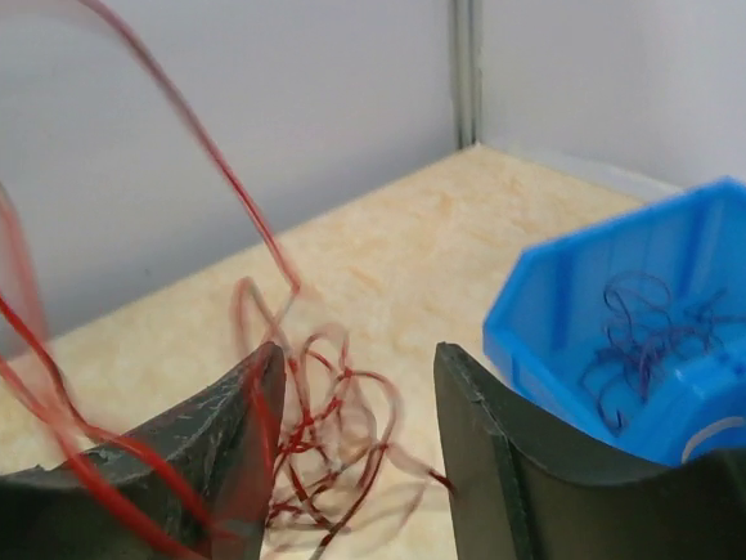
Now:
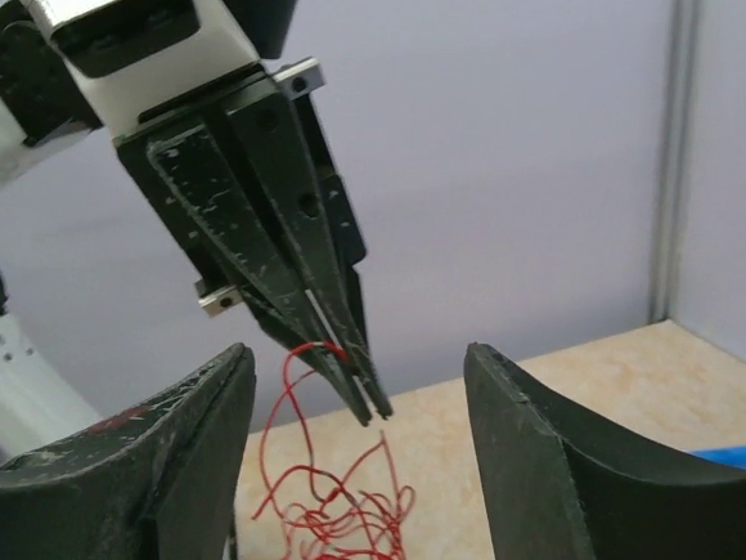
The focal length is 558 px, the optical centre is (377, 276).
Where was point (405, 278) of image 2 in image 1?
[171, 126]
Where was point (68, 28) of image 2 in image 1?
moved
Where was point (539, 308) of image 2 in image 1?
[343, 148]
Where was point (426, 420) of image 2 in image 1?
[231, 294]
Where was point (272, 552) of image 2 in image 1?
hidden
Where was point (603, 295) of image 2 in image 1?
[410, 125]
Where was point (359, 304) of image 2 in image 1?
moved
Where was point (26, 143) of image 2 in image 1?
moved
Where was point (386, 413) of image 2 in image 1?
moved
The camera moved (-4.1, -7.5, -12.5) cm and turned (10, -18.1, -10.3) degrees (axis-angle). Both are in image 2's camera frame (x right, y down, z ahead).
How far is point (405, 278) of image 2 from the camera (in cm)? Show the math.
Match in image 1: (171, 126)
Lens distortion: small
Corrected for the turn = (171, 126) rotated by (-10, 18.1, 10.3) degrees = (378, 216)
Shift in y = 216 - 278 = -62 px
Pixels from centre = 216 - 276 = -60 px
Depth = (focal length * move down - pixels from centre * move ahead) / shift = (558 * (-7.5) - (-60) * (-12.5)) / (-62) = (-4185 - 750) / (-62) = -4935 / (-62) = 79.6 cm
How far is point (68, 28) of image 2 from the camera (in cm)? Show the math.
Match in image 1: it moved, so can't triangulate
Estimated depth ~ 14.8 cm
